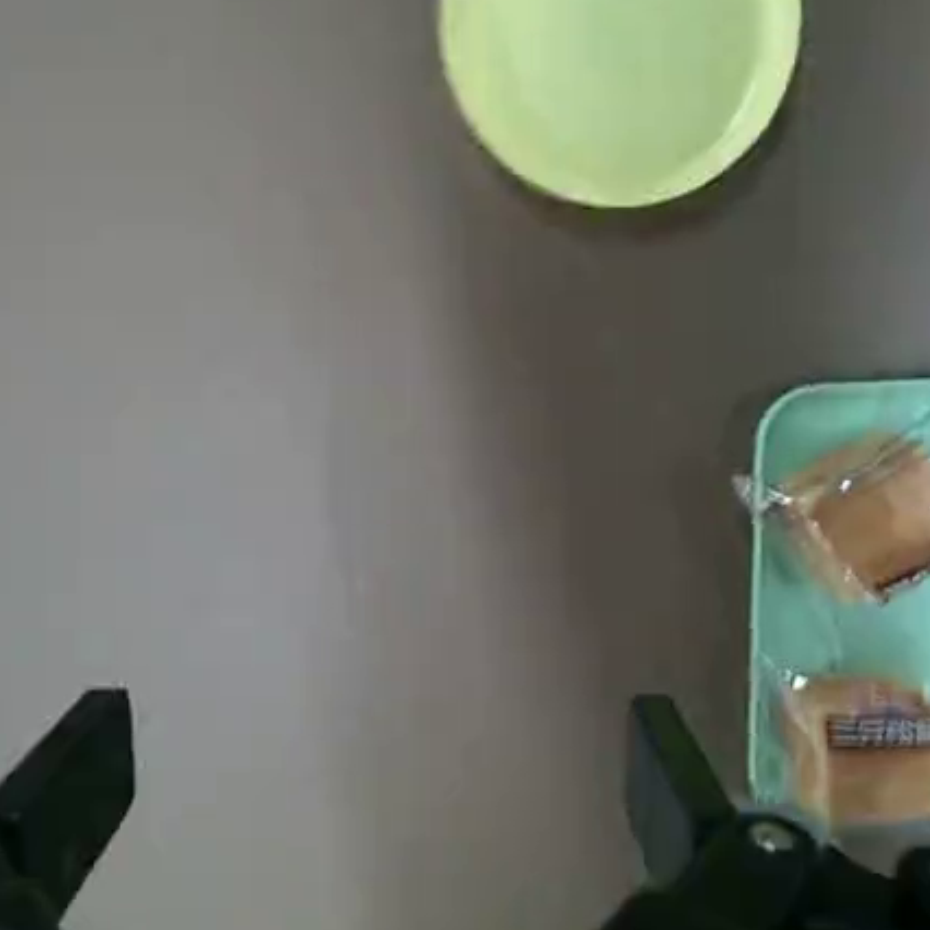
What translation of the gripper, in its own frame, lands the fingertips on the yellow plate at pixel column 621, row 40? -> right 104 mm, then up 219 mm, then forward 323 mm
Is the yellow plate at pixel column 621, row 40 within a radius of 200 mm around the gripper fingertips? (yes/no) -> no
